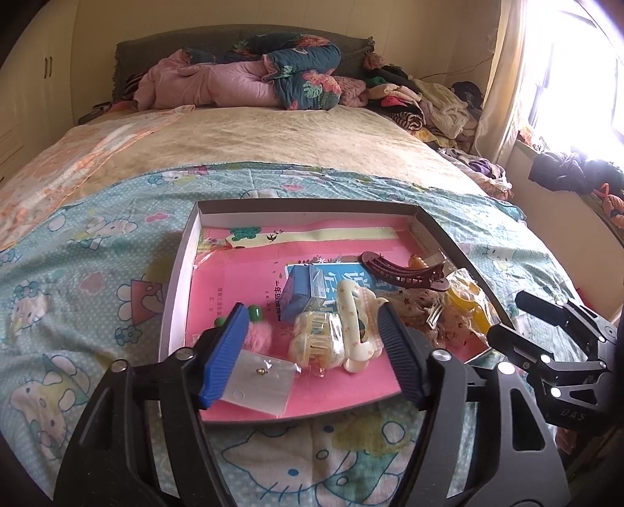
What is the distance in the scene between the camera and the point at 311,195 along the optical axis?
361 millimetres

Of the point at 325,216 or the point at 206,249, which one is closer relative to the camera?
the point at 206,249

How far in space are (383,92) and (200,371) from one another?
172.2cm

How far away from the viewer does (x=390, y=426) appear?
0.434ft

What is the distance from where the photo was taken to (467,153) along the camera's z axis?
1.434m

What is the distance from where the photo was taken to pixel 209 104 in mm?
933

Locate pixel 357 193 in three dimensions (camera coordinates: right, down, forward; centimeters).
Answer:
(7.8, -9.4, 39.7)

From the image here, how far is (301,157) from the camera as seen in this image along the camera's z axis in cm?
48.2

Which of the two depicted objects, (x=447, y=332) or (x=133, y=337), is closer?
(x=133, y=337)

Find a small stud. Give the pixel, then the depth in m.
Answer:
[261, 372], 0.134 m

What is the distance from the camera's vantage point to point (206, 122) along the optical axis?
2.200 ft

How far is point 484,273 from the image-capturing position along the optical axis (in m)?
0.278

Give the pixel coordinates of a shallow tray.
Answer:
(178,289)

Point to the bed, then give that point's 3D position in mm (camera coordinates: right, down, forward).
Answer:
(273, 133), at (-103, -314, 596)

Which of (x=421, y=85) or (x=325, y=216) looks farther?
(x=421, y=85)

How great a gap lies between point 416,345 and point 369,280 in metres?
0.164

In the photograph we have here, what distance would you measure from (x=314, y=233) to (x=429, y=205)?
0.247 m

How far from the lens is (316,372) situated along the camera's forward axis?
16.2cm

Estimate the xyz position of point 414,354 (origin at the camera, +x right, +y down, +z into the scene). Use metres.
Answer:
(0.037, 0.038, 0.074)

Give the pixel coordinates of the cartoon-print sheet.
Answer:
(90, 273)

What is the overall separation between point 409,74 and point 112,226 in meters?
2.501
